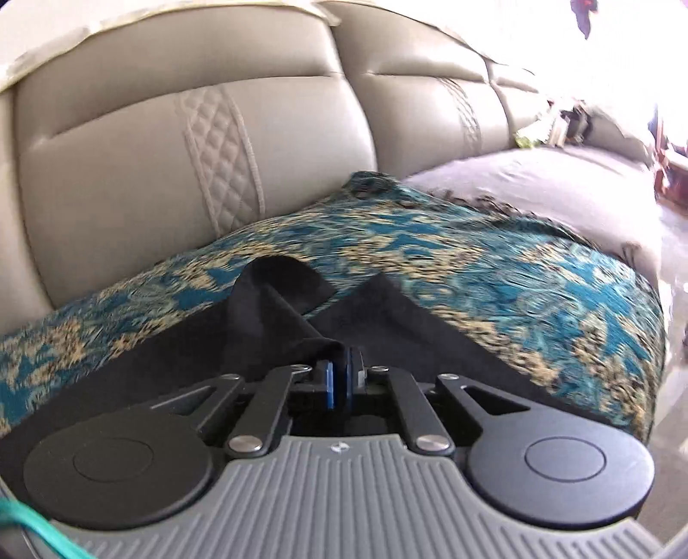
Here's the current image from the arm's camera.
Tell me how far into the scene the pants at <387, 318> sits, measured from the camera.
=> The distance between the lens and the pants at <387, 318> is 21.1 centimeters.
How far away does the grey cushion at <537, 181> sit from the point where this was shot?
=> The z-distance from the camera to the grey cushion at <537, 181> is 53.7 centimeters.
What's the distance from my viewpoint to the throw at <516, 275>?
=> Seen from the camera, the throw at <516, 275> lies at a depth of 25.9 centimeters.
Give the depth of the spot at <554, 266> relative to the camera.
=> From the lens, the spot at <554, 266> is about 27.2 centimeters away.
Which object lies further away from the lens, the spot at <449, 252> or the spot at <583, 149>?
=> Checking the spot at <449, 252> against the spot at <583, 149>, the farther from the camera turns out to be the spot at <583, 149>.
